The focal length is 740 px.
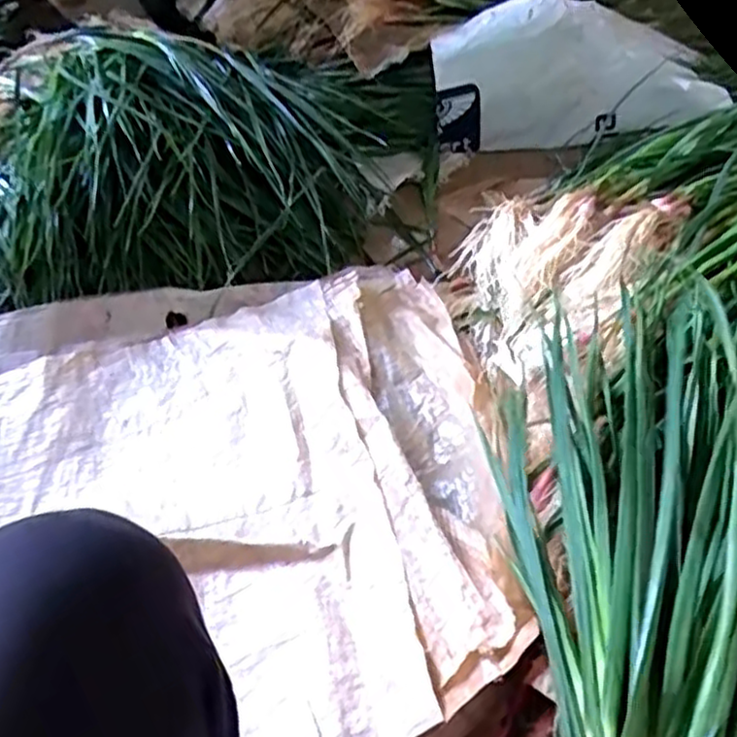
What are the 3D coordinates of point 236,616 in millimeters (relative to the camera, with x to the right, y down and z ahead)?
(-117, 220, 662)

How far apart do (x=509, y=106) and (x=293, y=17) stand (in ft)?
1.33

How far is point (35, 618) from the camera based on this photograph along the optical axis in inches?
13.09

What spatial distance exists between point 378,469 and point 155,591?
1.094 ft

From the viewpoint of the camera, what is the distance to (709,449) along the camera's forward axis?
0.48 meters

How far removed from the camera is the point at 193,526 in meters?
0.71

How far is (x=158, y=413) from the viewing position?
840 millimetres

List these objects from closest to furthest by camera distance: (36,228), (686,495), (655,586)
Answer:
(655,586) → (686,495) → (36,228)

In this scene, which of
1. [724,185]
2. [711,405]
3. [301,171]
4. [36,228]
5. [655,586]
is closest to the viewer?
[655,586]

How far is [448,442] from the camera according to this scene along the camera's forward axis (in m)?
0.71

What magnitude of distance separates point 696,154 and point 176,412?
2.178ft

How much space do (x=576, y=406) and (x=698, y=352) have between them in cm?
9.6

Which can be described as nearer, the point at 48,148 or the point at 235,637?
the point at 235,637

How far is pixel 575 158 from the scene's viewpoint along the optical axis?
1.14 meters

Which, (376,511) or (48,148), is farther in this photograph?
(48,148)

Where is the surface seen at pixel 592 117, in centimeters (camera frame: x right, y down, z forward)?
(37.1, -41.6, 120.2)

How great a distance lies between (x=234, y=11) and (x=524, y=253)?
2.906 feet

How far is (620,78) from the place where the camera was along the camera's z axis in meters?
1.16

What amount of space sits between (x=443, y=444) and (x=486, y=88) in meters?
0.67

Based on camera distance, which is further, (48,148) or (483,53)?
(483,53)

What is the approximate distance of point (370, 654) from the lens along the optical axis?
0.59 m

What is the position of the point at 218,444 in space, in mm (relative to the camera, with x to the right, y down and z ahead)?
(-159, 80, 789)

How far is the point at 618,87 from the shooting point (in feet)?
3.82
